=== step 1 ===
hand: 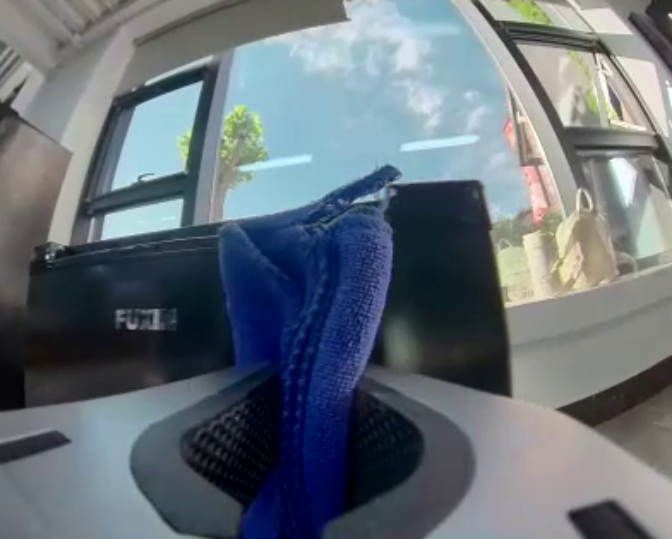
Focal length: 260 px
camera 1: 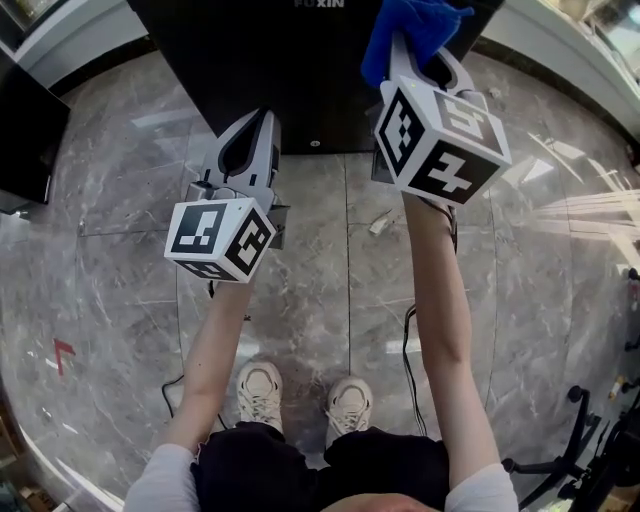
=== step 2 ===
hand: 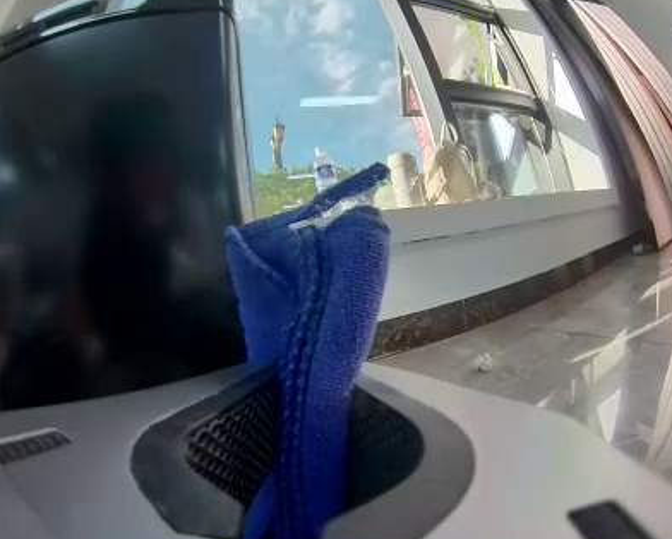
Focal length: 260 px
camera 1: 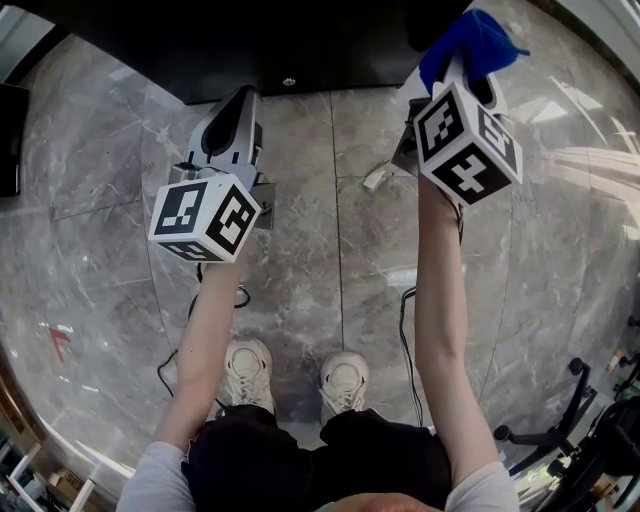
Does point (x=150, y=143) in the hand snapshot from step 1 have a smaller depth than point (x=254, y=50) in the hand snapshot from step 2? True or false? False
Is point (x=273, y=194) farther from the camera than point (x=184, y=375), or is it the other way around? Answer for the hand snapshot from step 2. Point (x=273, y=194)
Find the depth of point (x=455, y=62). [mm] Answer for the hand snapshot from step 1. 1074mm
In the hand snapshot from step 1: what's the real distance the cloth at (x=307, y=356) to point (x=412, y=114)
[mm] 1289mm
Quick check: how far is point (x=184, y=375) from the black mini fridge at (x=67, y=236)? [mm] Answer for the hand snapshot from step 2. 94mm
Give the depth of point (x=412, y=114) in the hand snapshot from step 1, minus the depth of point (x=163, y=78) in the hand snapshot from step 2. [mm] 967mm
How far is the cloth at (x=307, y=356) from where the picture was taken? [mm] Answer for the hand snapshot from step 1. 88mm
